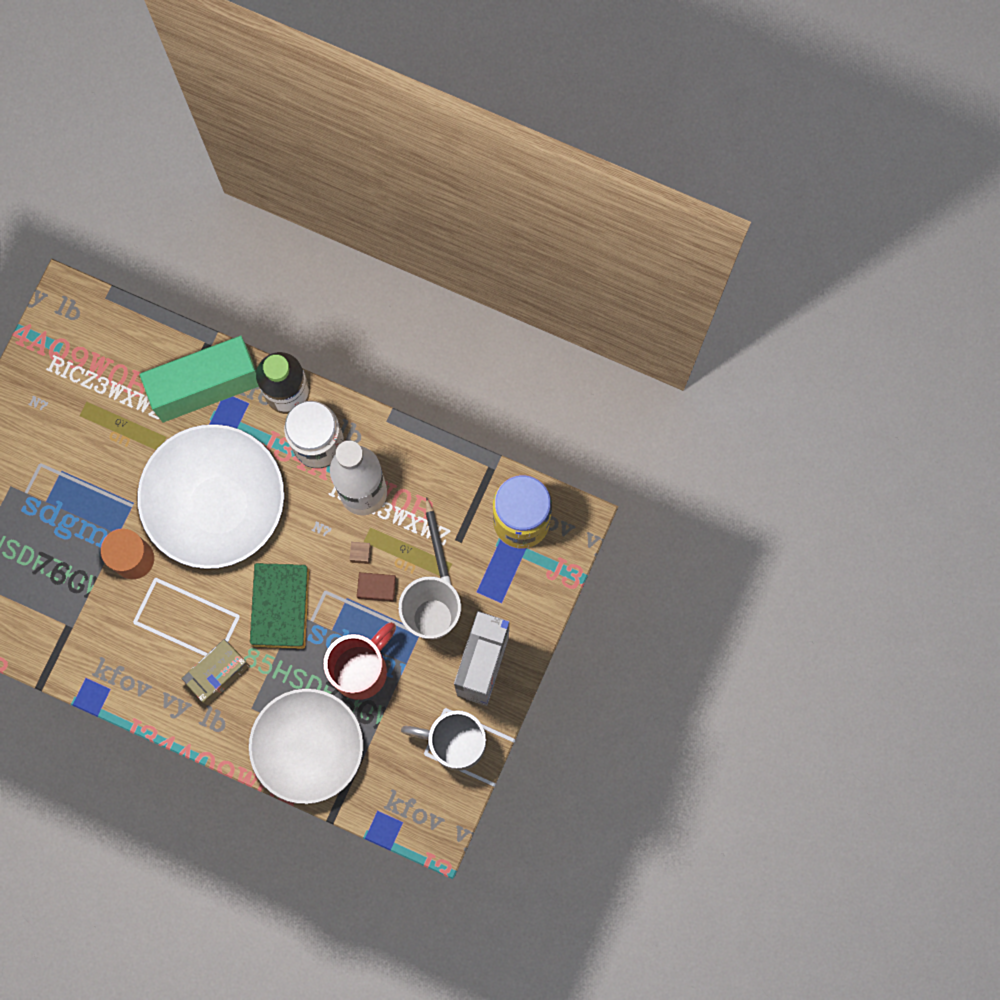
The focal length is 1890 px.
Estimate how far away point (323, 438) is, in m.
2.28
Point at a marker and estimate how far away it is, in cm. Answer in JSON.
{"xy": [436, 543], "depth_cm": 235.1}
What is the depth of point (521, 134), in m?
2.30
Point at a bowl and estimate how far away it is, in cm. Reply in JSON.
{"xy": [305, 746], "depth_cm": 231.2}
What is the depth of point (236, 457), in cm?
236.3
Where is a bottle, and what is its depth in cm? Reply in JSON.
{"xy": [282, 381], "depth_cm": 228.9}
